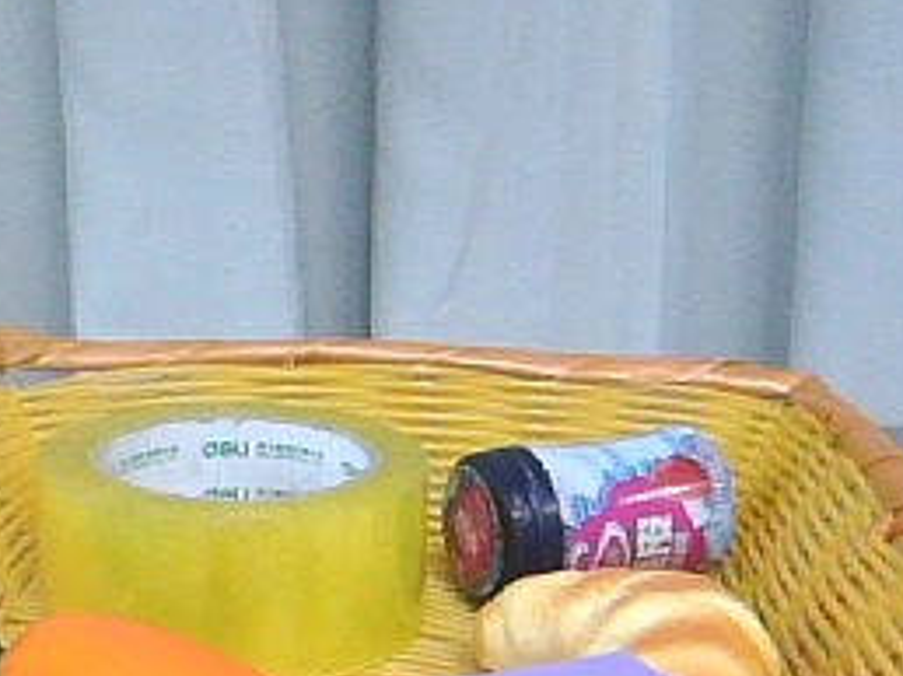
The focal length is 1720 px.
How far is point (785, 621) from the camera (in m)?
0.462
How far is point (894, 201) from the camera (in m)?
0.702
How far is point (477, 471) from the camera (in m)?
0.498
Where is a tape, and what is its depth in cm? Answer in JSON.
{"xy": [264, 530], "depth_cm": 43.3}
